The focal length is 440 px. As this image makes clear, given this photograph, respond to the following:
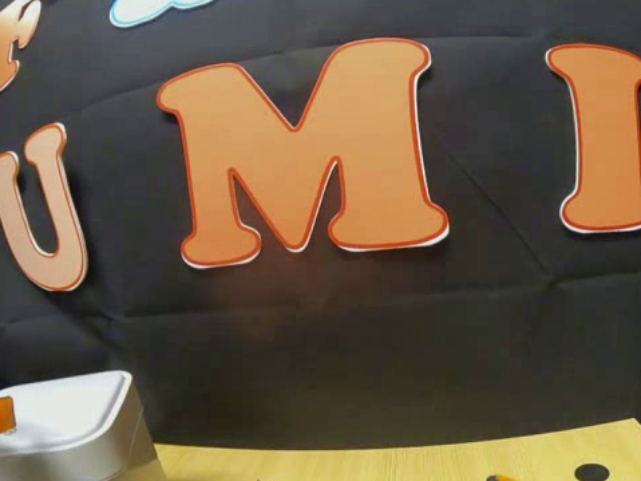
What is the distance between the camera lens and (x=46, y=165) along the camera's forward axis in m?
0.538

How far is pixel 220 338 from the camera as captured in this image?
0.559 meters

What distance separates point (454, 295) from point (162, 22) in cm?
56.9

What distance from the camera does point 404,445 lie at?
0.557m

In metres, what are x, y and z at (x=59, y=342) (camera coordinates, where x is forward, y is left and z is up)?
(0.623, 0.455, -0.176)

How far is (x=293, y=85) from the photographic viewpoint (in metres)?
0.472

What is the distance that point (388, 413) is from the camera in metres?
0.546

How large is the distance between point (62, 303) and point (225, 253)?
32.8cm

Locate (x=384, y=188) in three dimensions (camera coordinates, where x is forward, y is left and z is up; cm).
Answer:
(47.3, -7.0, 6.7)

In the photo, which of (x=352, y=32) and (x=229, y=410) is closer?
(x=352, y=32)

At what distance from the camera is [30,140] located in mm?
533

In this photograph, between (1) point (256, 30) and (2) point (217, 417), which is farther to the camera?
(2) point (217, 417)

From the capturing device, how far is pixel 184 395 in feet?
1.969

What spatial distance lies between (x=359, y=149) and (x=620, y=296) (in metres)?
0.391

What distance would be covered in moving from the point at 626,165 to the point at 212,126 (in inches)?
19.63

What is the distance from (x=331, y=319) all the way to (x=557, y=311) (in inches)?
11.40

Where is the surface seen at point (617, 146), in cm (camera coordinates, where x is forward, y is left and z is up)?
(41.4, -34.5, 14.3)

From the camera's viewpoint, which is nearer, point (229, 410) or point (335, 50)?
point (335, 50)

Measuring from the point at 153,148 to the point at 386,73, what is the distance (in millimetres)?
304

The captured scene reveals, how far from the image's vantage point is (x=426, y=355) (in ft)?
1.692

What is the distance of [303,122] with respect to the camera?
1.557 ft
